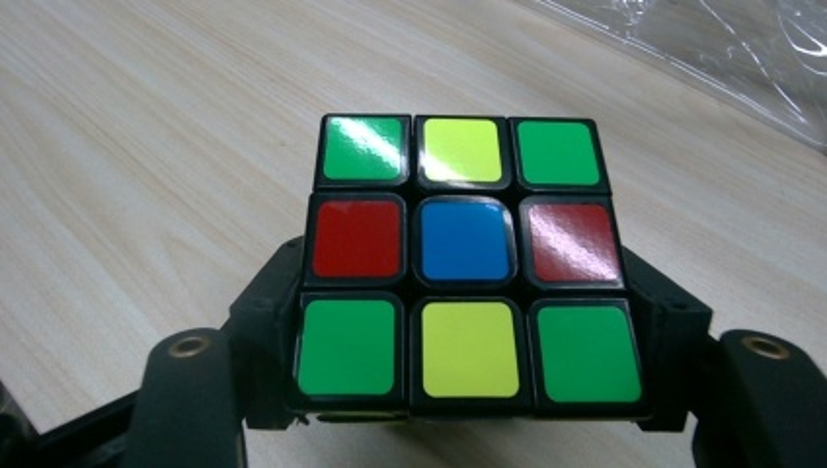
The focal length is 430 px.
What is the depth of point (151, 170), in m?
0.174
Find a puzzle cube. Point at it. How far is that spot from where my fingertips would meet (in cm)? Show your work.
Where the fingertips would meet: at (446, 258), depth ~ 11.2 cm
Puzzle cube: at (467, 258), depth ~ 6.4 cm
Forward = object depth - fingertip depth = 6.4 - 11.2 = -4.8 cm
Right of the fingertips ~ -0.1 cm
Down from the fingertips ~ -0.3 cm
Total distance = sqrt(forward**2 + right**2 + down**2) = sqrt((-4.8)**2 + (-0.1)**2 + (-0.3)**2) = 4.8 cm
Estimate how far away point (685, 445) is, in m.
0.121
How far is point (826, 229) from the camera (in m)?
0.149
